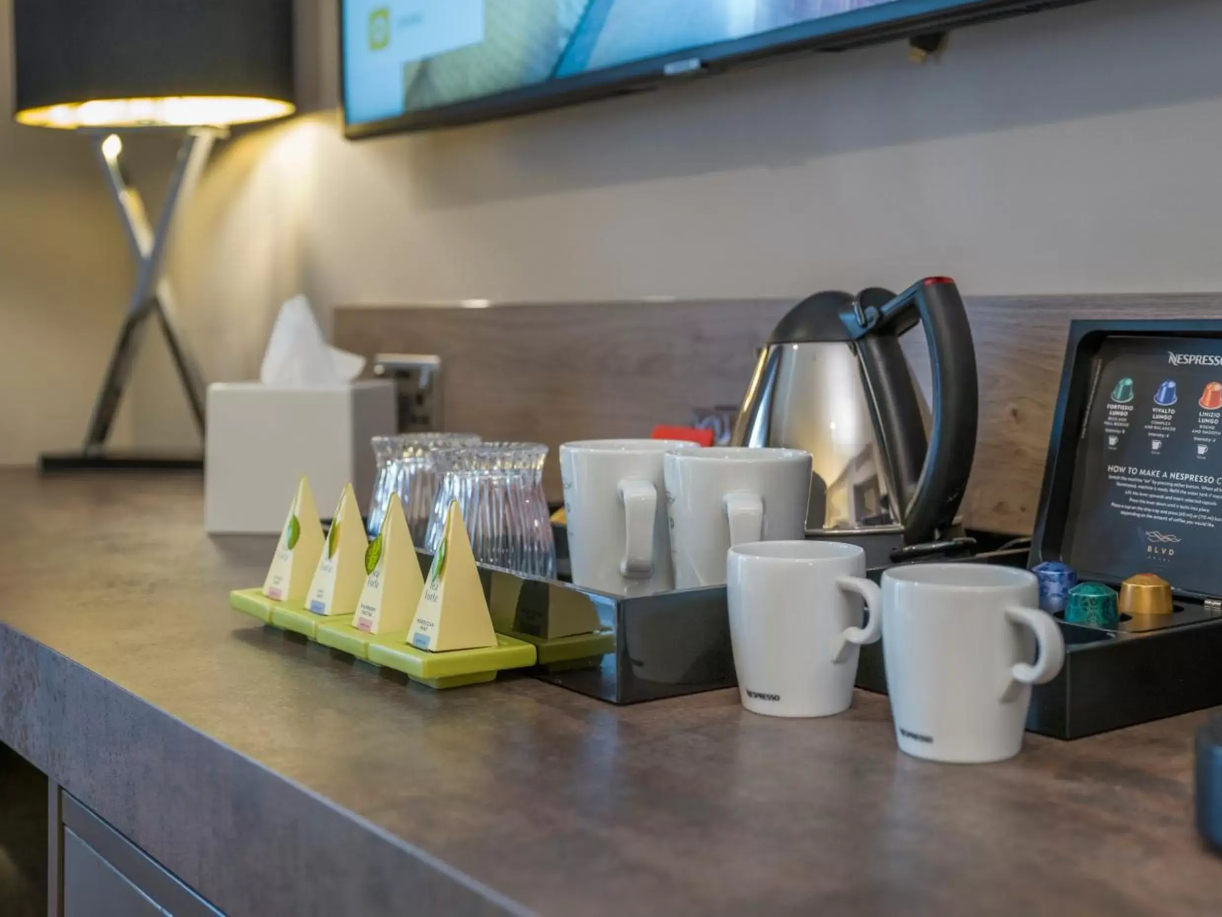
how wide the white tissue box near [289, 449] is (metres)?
0.119 m.
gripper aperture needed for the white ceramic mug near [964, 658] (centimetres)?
9.0 cm.
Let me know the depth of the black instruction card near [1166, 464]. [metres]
1.375 m.
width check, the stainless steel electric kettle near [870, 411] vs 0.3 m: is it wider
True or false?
False.
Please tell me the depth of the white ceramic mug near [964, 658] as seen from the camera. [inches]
44.5 in.
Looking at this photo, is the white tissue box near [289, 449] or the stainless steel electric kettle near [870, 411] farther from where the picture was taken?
The white tissue box.
